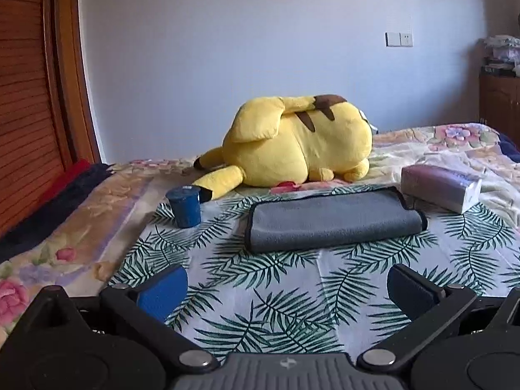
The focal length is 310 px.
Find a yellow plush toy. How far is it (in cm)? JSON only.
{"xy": [315, 138], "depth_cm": 78.2}
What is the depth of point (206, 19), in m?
1.548
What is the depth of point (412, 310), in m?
0.110
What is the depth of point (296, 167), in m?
0.778
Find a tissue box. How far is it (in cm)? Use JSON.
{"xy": [454, 190], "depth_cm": 53.8}
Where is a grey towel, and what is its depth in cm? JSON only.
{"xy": [343, 219], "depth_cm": 53.6}
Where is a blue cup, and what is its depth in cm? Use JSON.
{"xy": [183, 198], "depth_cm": 55.9}
